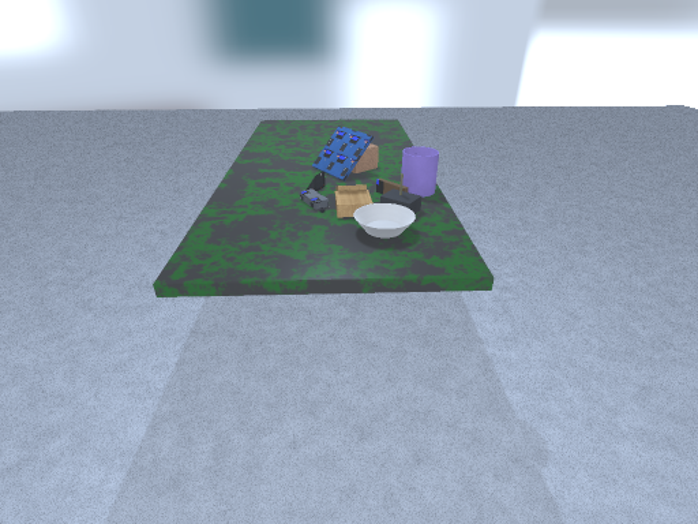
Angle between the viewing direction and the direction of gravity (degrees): 59
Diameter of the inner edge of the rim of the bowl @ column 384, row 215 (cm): 12.2
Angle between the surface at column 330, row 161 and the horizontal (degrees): 45
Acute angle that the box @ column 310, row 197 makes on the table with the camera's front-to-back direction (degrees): 33
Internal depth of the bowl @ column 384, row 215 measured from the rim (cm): 3.0
